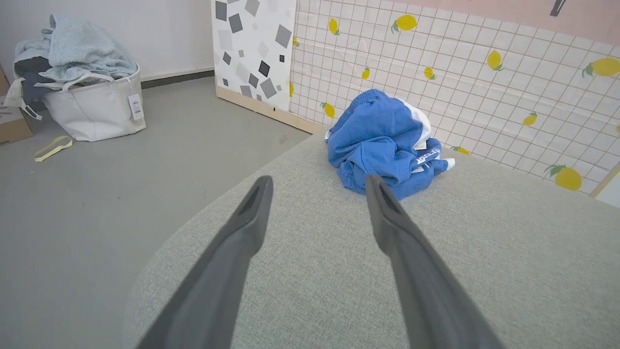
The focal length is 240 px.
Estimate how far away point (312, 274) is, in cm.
21.8
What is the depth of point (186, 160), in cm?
97.7
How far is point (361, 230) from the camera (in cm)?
26.3
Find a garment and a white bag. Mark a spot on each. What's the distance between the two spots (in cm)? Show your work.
Garment: pixel (385, 142), depth ≈ 31.3 cm
White bag: pixel (92, 103), depth ≈ 93.6 cm
Offset in the image plane ≈ 101.8 cm
Depth offset = 93.6 - 31.3 = 62.3 cm
Total distance = sqrt(offset in the image plane^2 + depth offset^2) = sqrt(101.8^2 + 62.3^2) = 119.4 cm
